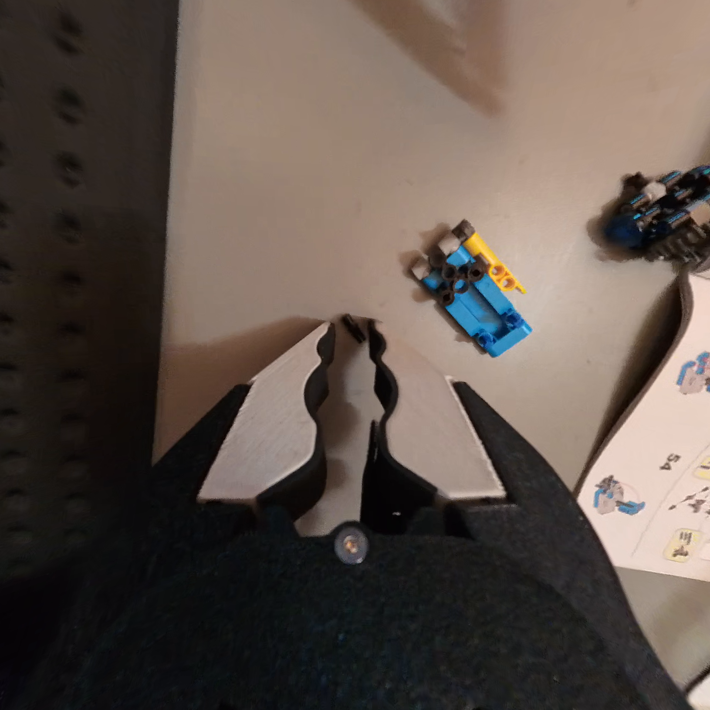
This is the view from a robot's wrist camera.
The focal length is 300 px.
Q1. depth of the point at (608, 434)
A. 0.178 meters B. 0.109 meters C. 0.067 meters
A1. A. 0.178 meters

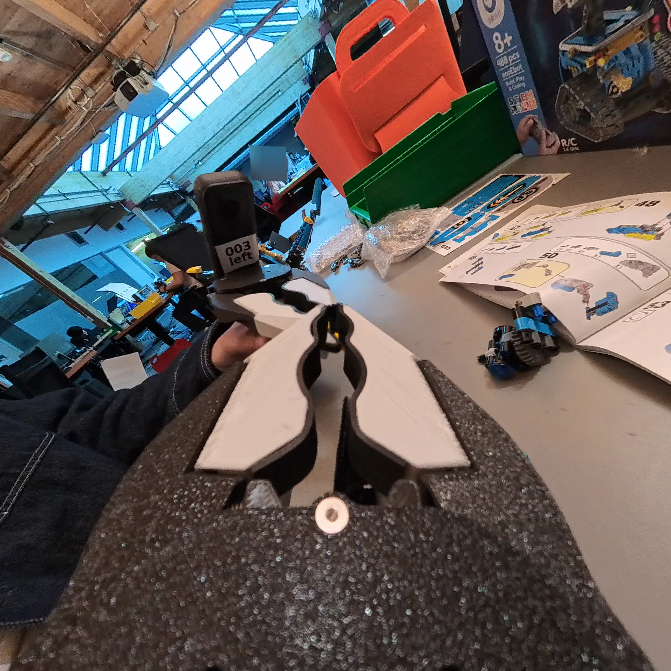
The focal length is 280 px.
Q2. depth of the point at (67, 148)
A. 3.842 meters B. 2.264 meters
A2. A. 3.842 meters

